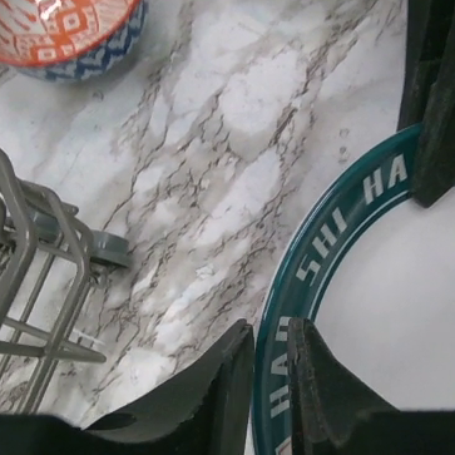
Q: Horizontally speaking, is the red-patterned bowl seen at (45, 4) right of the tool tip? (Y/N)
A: N
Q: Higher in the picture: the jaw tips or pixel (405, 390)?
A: the jaw tips
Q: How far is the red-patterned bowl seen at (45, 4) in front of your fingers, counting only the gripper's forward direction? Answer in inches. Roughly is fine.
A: 10 in
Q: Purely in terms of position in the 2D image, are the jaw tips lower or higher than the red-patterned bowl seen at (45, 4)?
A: lower
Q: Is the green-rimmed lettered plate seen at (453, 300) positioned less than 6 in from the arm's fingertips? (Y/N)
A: Y
